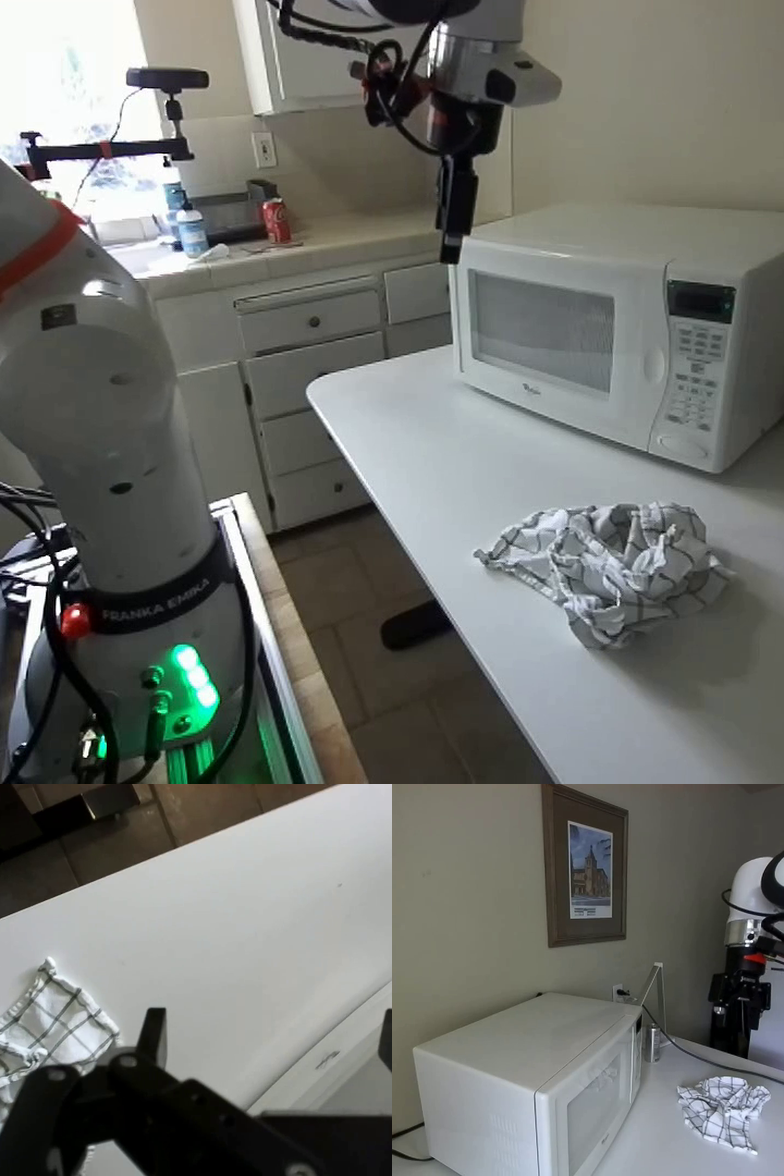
Operator: Work out which of the surface at (348, 871) and the surface at (24, 813) is closer to the camera. Tell me briefly.
Robot: The surface at (348, 871), by the look of it.
Operator: what is distance of the surface at (189, 1050) to the camera
Tell me briefly.
Robot: Estimated at 55.2 cm.
Operator: Is it the surface at (284, 946) or the surface at (13, 1140) that's farther from the camera? Answer in a sentence.
Robot: The surface at (284, 946) lies farther out.
Operator: What is the depth value of the surface at (272, 826)? Tell me briefly.
Robot: Roughly 53.2 cm.
Operator: If you measured straight from the surface at (13, 1140) to the surface at (189, 1050) with a ruler, what would you get? Tell me briefly.
Robot: Somewhere around 47.2 cm.
Operator: i need the depth for the surface at (231, 858)
Tell me briefly.
Robot: Roughly 52.5 cm from the viewpoint.
